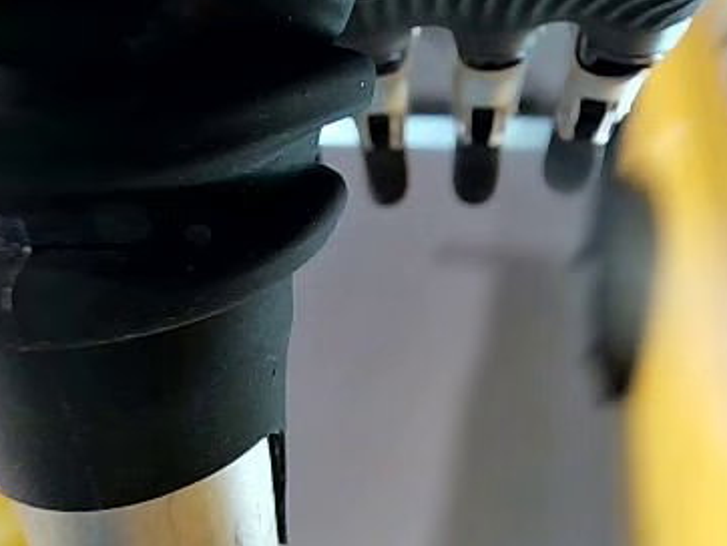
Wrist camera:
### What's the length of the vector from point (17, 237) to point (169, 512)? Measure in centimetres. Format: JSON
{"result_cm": 4.1}

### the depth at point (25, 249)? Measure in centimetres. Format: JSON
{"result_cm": 6.4}

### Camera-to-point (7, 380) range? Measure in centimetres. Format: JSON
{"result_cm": 7.2}

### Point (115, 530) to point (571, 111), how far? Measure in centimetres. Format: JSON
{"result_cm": 14.3}

